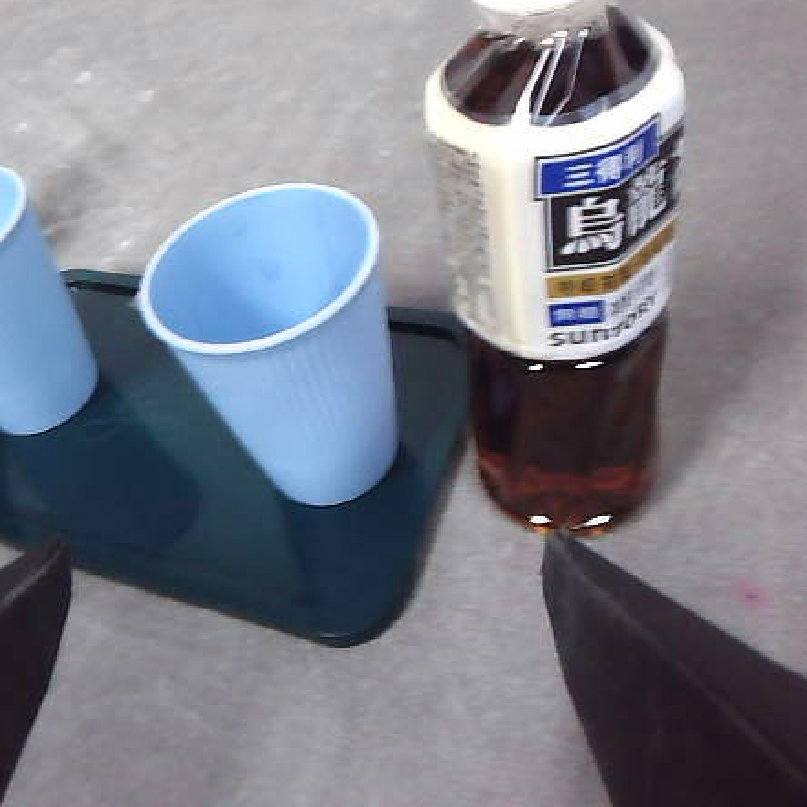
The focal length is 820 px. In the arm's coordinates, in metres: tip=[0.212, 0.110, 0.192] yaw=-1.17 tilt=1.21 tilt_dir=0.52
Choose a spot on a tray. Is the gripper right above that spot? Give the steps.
Tray: at (163, 496)
Where the gripper would land: below the image
Error right in the image ~ -0.109 m
Error up in the image ~ 0.148 m
Image right, in the arm's axes = (cos(yaw), sin(yaw)) = (cos(-1.17), sin(-1.17)) = (0.390, -0.921)
Image up, in the arm's axes = (-sin(yaw), cos(yaw)) = (0.921, 0.390)
Move = error right * image right + error up * image up = -0.109 * (0.390, -0.921) + 0.148 * (0.921, 0.390) = (0.094, 0.158) m
Goal = tip + move = (0.212, 0.110) + (0.094, 0.158) = (0.306, 0.268) m
Distance to move = sqrt(0.094**2 + 0.158**2) = 0.184 m
Lined up (within 0.02 m)? 0.184 >= 0.02, so no
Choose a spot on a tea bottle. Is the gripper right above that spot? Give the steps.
Tea bottle: at (557, 240)
Where the gripper would land: below the image
Error right in the image ~ 0.055 m
Error up in the image ~ 0.097 m
Image right, in the arm's axes = (cos(yaw), sin(yaw)) = (cos(-1.17), sin(-1.17)) = (0.390, -0.921)
Image up, in the arm's axes = (-sin(yaw), cos(yaw)) = (0.921, 0.390)
Move = error right * image right + error up * image up = 0.055 * (0.390, -0.921) + 0.097 * (0.921, 0.390) = (0.111, -0.013) m
Goal = tip + move = (0.212, 0.110) + (0.111, -0.013) = (0.323, 0.097) m
Distance to move = sqrt(0.111**2 + (-0.013)**2) = 0.112 m
Lined up (within 0.02 m)? 0.112 >= 0.02, so no
